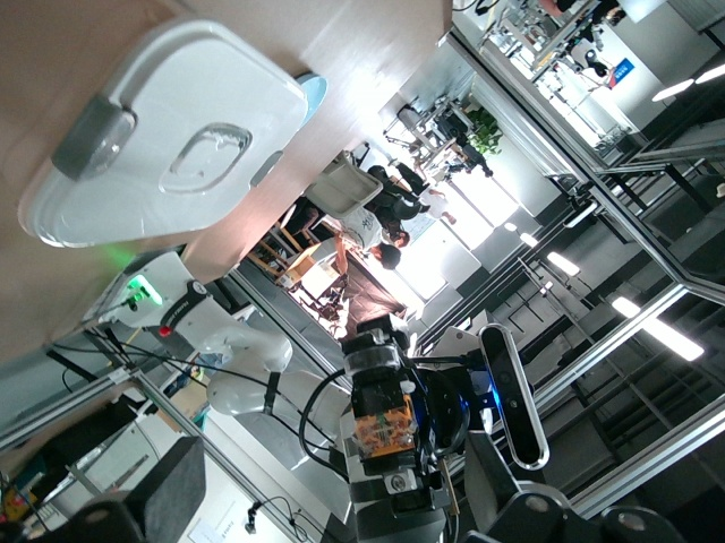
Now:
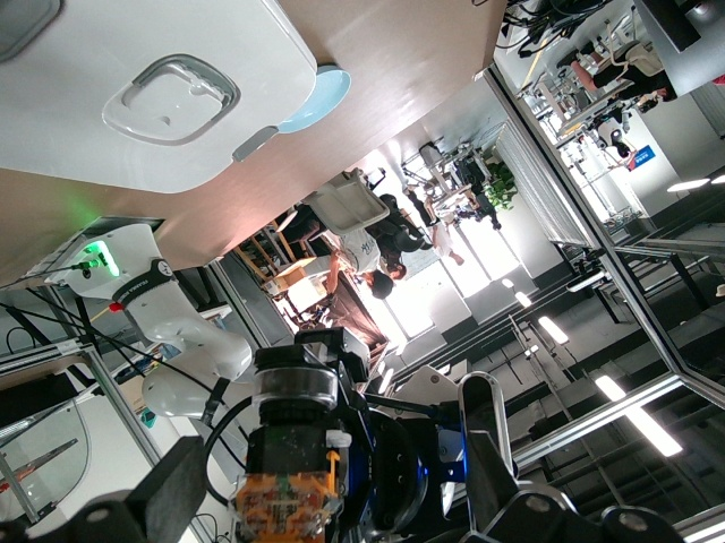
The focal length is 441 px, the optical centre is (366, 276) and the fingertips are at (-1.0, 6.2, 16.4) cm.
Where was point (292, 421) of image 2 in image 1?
[376, 381]
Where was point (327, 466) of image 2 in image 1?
[405, 404]
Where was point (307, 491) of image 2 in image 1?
[396, 420]
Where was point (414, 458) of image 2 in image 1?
[456, 396]
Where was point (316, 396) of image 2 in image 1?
[386, 363]
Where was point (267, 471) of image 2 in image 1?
[369, 413]
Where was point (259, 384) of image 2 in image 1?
[349, 363]
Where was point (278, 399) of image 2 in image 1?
[363, 370]
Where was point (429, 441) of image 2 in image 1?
[465, 382]
